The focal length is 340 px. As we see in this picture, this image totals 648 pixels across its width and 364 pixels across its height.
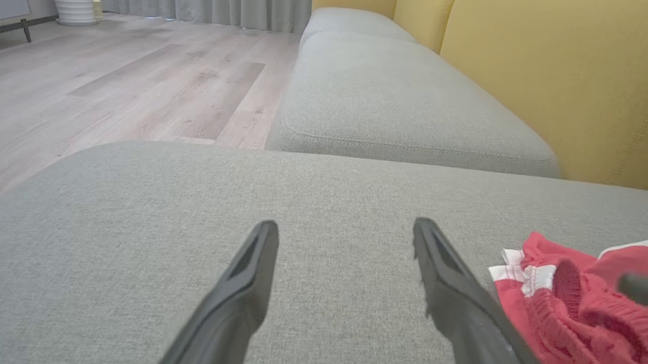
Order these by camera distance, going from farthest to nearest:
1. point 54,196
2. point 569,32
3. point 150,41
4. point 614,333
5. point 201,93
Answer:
point 150,41
point 201,93
point 569,32
point 54,196
point 614,333

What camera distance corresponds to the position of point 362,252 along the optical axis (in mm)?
274

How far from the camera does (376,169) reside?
16.78 inches

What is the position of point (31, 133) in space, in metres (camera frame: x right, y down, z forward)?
(-1.003, -0.166, 1.206)

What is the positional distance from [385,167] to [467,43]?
3.366ft

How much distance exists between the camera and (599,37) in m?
0.622

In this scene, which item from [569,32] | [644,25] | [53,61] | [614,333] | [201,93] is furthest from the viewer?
[53,61]

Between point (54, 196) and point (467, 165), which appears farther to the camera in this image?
point (467, 165)

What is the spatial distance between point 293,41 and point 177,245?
3.163 meters

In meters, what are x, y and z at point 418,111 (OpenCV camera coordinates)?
(0.184, -0.138, 0.668)

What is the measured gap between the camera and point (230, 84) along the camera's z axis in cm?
188.3

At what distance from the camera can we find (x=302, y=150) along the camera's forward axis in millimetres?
595

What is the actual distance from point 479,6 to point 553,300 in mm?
1246

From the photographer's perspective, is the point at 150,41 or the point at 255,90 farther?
the point at 150,41

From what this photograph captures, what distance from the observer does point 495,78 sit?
0.999 m

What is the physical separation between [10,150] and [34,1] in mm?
2231

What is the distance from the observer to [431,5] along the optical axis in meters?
1.671

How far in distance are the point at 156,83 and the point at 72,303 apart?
177.7 cm

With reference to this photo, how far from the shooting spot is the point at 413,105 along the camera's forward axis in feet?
2.233

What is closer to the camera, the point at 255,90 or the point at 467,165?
the point at 467,165

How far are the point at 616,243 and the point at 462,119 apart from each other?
0.395 meters

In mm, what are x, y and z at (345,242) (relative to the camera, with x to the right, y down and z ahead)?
(18, 51, 284)

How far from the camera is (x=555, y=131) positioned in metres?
0.709
